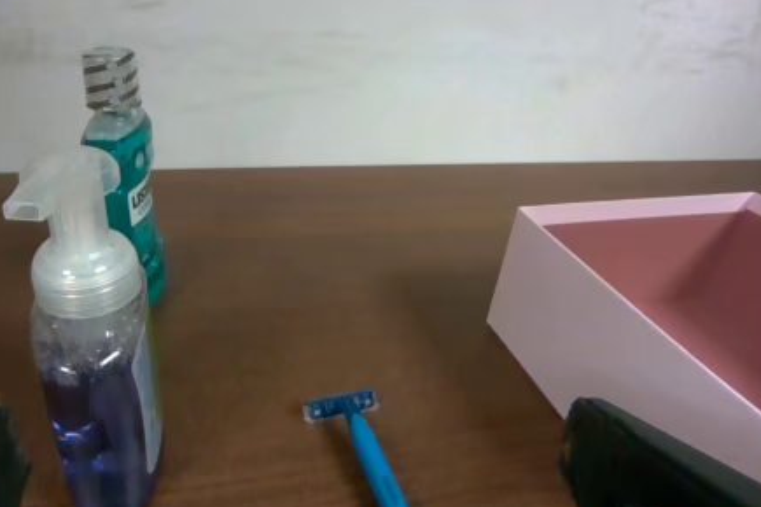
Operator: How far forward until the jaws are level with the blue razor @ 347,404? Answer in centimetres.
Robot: 17.2 centimetres along the approach axis.
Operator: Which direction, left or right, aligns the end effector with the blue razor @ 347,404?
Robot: Right for the blue razor @ 347,404.
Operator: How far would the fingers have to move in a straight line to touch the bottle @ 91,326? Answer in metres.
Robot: About 0.141 metres straight-line.
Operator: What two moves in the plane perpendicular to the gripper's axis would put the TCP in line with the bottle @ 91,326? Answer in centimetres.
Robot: The gripper should go 7.8 centimetres left and 5.4 centimetres down.
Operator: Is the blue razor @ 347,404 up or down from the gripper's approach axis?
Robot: It's down.
